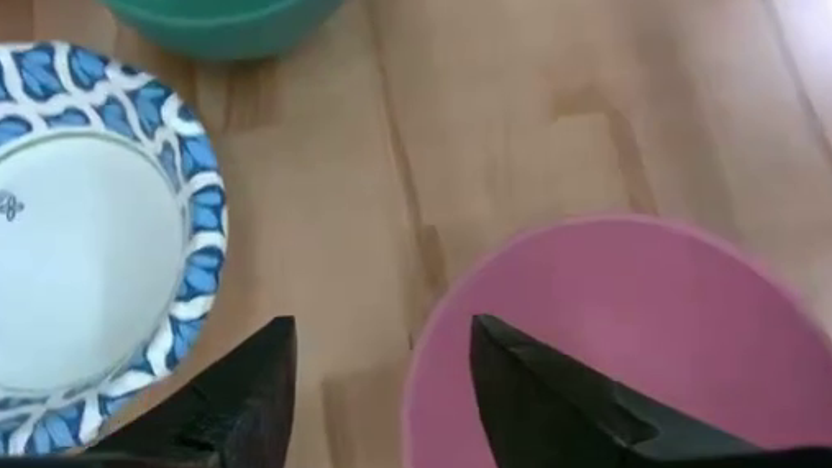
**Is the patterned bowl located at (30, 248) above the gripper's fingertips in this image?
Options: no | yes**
yes

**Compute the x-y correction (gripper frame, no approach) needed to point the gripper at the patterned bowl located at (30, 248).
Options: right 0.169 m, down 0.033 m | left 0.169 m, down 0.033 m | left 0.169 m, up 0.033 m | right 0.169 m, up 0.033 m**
left 0.169 m, down 0.033 m

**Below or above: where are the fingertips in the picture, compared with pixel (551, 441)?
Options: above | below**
above

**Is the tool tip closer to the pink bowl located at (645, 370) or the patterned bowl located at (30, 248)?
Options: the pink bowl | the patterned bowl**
the pink bowl

